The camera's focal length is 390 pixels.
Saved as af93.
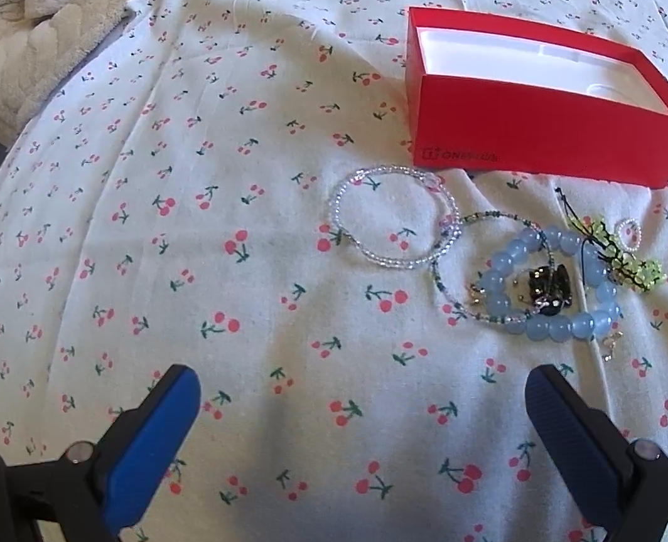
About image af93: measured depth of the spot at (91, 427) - 16cm
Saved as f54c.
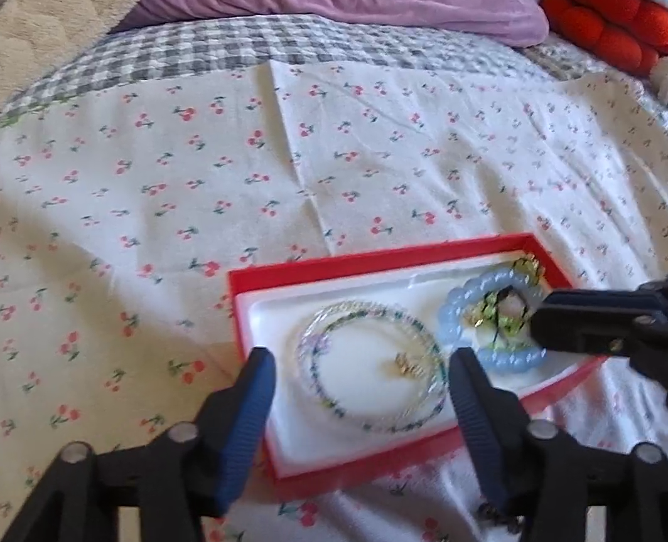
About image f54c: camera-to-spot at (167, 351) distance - 18cm
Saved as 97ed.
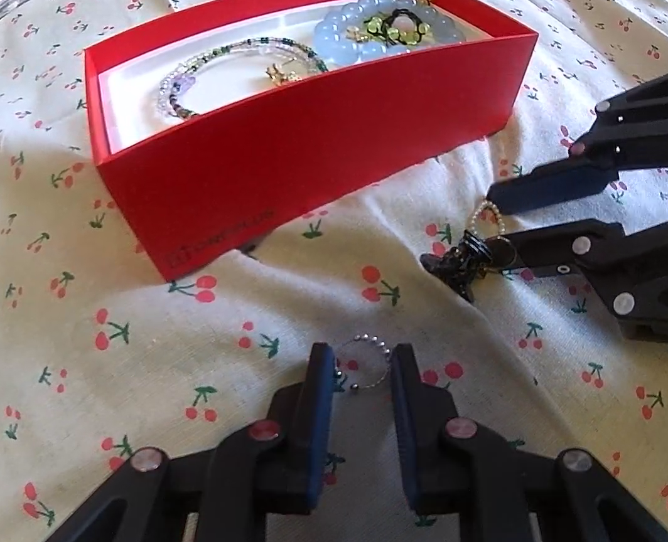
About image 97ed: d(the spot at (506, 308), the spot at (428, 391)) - 6cm
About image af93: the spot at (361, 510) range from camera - 13cm
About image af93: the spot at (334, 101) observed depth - 23cm
